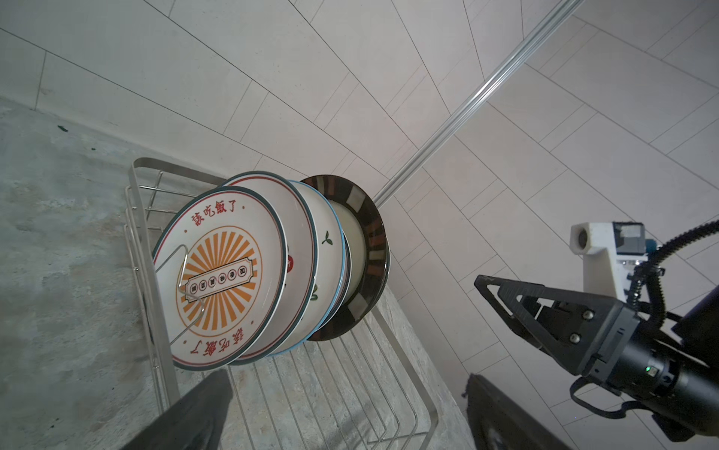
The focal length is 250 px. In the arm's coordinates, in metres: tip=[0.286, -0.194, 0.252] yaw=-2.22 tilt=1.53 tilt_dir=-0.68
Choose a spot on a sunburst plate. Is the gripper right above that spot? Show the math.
Sunburst plate: pixel (222, 280)
Going straight down, the gripper lands: below the image
Error right in the image ~ -0.048 m
Error up in the image ~ 0.158 m
Image right, in the arm's axes = (cos(yaw), sin(yaw)) = (cos(-2.22), sin(-2.22)) = (-0.605, -0.797)
Image up, in the arm's axes = (-sin(yaw), cos(yaw)) = (0.797, -0.605)
Move = error right * image right + error up * image up = -0.048 * (-0.605, -0.797) + 0.158 * (0.797, -0.605) = (0.155, -0.057) m
Target = tip + move = (0.286, -0.194) + (0.155, -0.057) = (0.441, -0.251) m
Distance to move = sqrt(0.155**2 + (-0.057)**2) = 0.165 m
Lined up (within 0.02 m)? 0.165 >= 0.02, so no
